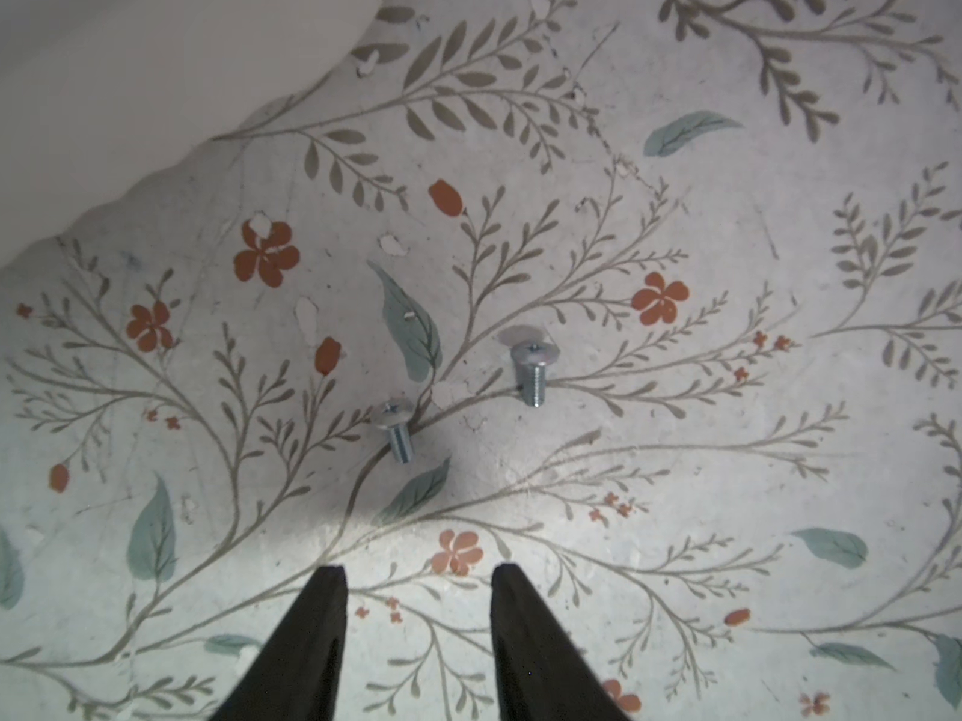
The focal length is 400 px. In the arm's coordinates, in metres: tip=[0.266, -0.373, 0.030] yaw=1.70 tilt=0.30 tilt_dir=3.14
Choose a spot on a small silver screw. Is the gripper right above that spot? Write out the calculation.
Small silver screw: at (535, 354)
Where the gripper would land: (425, 528)
Gap right in the picture ≈ 0.030 m
Gap up in the picture ≈ 0.047 m
Picture right, in the arm's axes = (cos(yaw), sin(yaw)) = (cos(1.70), sin(1.70)) = (-0.129, 0.992)
Picture up, in the arm's axes = (-sin(yaw), cos(yaw)) = (-0.992, -0.129)
Move = gap right × picture right + gap up × picture up = 0.030 × (-0.129, 0.992) + 0.047 × (-0.992, -0.129) = (-0.050, 0.024) m
Target = tip + move = (0.266, -0.373) + (-0.050, 0.024) = (0.216, -0.349) m
Distance to move = √((-0.050)² + 0.024²) = 0.055 m
Lined up (within 0.02 m)? 0.055 ≥ 0.02, so no
